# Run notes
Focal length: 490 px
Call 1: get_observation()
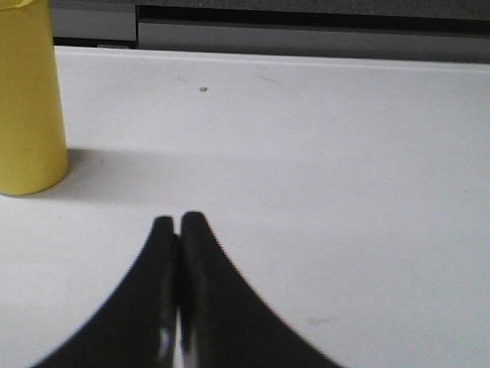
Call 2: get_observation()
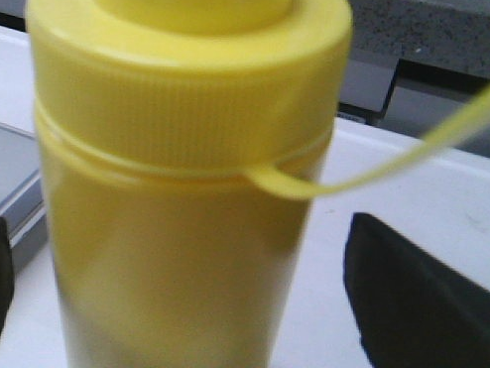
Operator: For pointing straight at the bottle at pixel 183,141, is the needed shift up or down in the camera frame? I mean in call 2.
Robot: up
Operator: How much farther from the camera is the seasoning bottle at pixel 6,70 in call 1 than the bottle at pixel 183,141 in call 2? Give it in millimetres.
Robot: 228 mm
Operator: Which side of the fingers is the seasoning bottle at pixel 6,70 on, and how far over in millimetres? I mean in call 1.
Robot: left by 111 mm
